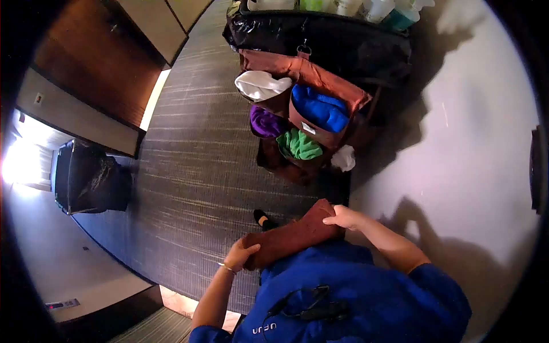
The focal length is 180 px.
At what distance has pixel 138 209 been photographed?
4.125 ft

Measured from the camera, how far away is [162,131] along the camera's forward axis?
143.3 centimetres

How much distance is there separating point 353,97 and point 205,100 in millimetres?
1433

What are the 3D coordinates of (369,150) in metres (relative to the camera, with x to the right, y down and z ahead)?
(0.420, -0.083, 0.708)

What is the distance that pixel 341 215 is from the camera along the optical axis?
0.436 m

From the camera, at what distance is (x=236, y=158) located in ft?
4.475

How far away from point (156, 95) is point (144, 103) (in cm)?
16.7

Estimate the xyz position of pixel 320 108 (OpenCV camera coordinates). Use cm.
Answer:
(10.9, -15.3, 41.0)

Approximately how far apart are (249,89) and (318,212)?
39.6 cm

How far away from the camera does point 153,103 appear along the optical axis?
4.945 ft

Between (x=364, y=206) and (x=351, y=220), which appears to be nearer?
(x=351, y=220)

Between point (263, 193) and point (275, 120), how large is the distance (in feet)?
2.523

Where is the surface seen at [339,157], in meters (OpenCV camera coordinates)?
(0.286, -0.053, 0.763)

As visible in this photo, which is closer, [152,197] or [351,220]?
[351,220]

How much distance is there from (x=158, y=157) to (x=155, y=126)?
1.127 feet

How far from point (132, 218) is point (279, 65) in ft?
5.969

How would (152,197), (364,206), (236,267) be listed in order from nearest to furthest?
(236,267)
(364,206)
(152,197)

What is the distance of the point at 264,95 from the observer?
447 millimetres

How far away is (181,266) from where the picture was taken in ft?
4.032

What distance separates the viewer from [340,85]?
14.85 inches

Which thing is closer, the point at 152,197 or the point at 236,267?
the point at 236,267

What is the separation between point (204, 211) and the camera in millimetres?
1282

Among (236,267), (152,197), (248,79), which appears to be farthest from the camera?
(152,197)
